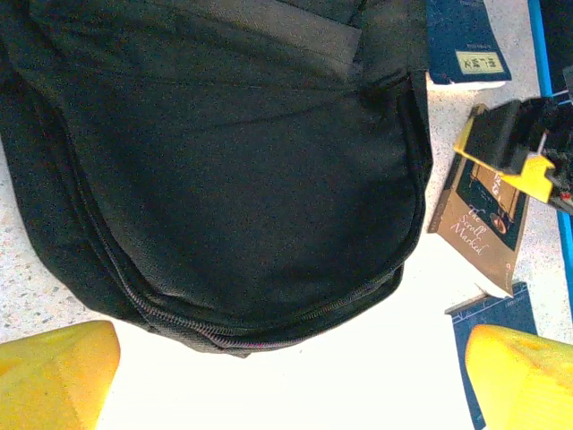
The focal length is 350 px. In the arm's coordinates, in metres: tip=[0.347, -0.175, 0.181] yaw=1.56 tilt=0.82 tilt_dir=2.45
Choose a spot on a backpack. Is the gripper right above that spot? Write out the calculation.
Backpack: at (219, 159)
Spot straight below the gripper: (175, 302)
Gap right in the picture ≈ 0.034 m
Gap up in the picture ≈ 0.091 m
Picture right, in the arm's axes = (cos(yaw), sin(yaw)) = (cos(1.56), sin(1.56)) = (0.011, 1.000)
Picture up, in the arm's axes = (-sin(yaw), cos(yaw)) = (-1.000, 0.011)
Move = gap right × picture right + gap up × picture up = 0.034 × (0.011, 1.000) + 0.091 × (-1.000, 0.011) = (-0.091, 0.035) m
New position = tip + move = (0.347, -0.175) + (-0.091, 0.035) = (0.256, -0.140) m
Length of the move = √((-0.091)² + 0.035²) = 0.097 m
Lined up (within 0.02 m)? 0.097 ≥ 0.02, so no
